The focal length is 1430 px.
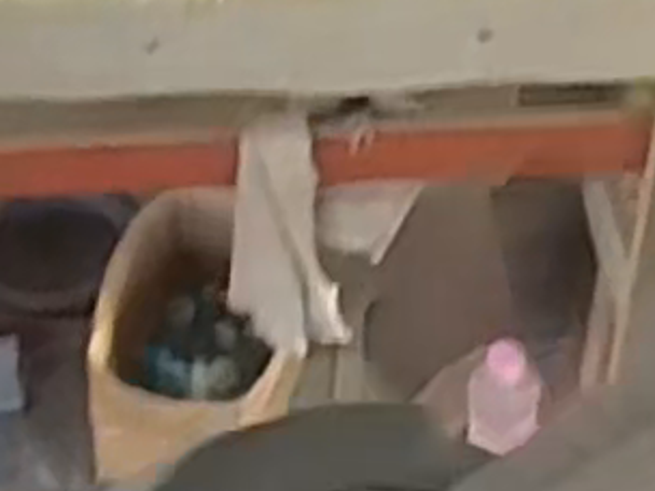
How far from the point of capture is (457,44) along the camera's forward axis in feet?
3.333

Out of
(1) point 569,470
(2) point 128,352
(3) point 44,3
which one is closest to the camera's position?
(1) point 569,470

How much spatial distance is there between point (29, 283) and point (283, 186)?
63.1 cm

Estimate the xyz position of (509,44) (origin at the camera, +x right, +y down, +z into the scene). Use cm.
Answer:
(12.4, -14.0, 101.9)

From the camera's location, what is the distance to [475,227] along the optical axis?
165.2 centimetres

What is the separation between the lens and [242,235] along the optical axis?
1133mm

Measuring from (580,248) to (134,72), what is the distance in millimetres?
904

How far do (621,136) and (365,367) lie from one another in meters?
0.504

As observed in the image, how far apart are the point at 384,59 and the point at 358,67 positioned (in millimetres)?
19

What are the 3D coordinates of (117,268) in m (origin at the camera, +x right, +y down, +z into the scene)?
(-0.203, 0.023, 1.390)

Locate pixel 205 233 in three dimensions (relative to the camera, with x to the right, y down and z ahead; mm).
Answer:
(-123, -12, 1458)

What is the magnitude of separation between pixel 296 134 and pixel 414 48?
0.118m

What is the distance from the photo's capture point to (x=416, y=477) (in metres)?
0.508

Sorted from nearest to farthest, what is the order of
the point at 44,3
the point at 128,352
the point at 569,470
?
the point at 569,470, the point at 44,3, the point at 128,352

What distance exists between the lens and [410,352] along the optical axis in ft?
5.260

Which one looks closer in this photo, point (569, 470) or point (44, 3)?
point (569, 470)

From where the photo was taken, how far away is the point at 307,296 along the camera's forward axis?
3.844 feet

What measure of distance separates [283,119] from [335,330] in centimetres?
21.0

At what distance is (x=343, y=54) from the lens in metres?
1.014

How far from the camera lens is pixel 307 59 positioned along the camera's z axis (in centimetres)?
101.0

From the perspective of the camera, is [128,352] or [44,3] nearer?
[44,3]

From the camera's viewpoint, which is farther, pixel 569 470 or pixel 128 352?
pixel 128 352

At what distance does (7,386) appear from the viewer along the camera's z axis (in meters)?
1.464
